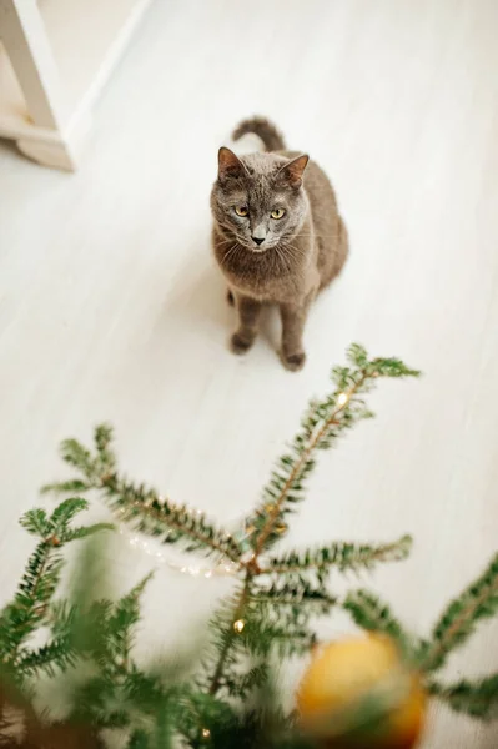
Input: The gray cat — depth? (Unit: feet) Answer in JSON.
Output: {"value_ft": 4.4}
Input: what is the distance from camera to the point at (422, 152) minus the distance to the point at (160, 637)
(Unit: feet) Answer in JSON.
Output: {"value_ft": 1.4}
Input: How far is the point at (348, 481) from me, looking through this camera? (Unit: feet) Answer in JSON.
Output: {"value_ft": 5.0}
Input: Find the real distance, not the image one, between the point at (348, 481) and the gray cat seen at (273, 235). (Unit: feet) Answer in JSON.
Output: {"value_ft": 1.4}
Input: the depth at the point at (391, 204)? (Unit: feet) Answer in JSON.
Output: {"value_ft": 5.9}
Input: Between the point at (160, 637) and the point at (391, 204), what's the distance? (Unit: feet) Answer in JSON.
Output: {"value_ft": 2.9}
